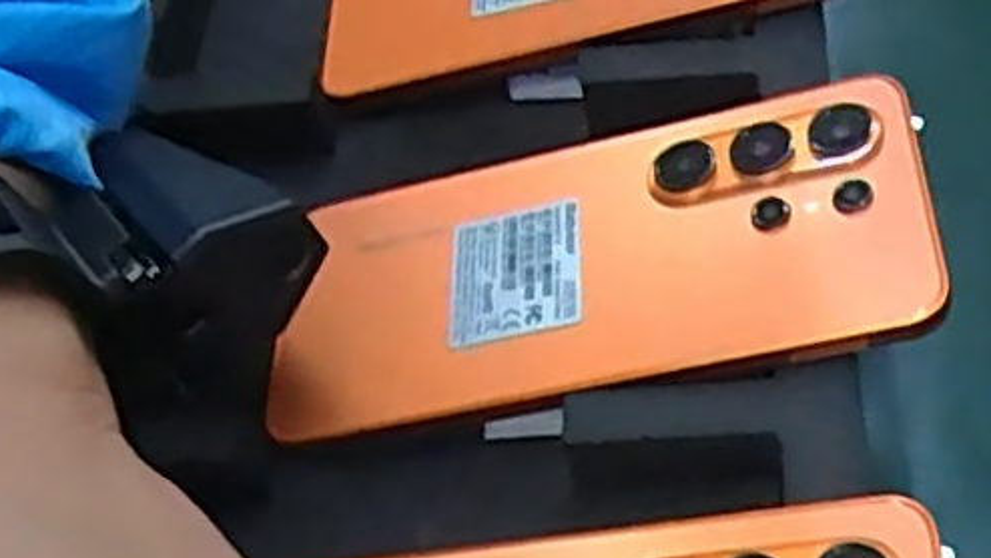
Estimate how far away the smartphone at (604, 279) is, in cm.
30.2
